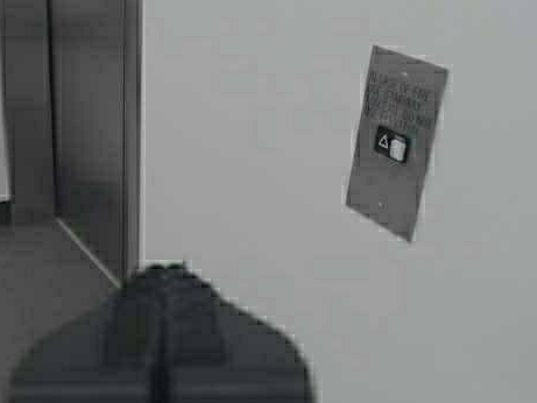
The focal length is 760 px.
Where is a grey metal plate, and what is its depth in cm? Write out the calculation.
Pixel: (403, 93)
Edge pixels: (376, 222), (411, 58)
Size in pixels = √((411 - 376)² + (222 - 58)²) = 168 px
True size ≈ 19.7 cm
Depth = focal length × true size / size in pixels = 760 × 19.7 / 168 = 89.1 cm
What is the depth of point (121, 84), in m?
2.006
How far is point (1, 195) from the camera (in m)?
2.588
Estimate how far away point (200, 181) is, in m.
1.244
